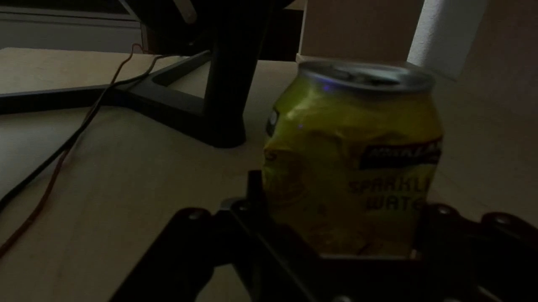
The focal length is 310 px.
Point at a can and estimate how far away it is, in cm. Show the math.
Pixel: (352, 149)
Edge pixels: (264, 154), (436, 165)
Apparent span = √((436 - 264)² + (165 - 154)²) = 172 px
Actual span ≈ 6.6 cm
Depth = focal length × actual span / apparent span = 310 × 6.6 / 172 = 11.9 cm
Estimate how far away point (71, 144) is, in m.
0.279
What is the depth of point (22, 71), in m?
0.469
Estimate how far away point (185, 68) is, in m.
0.512
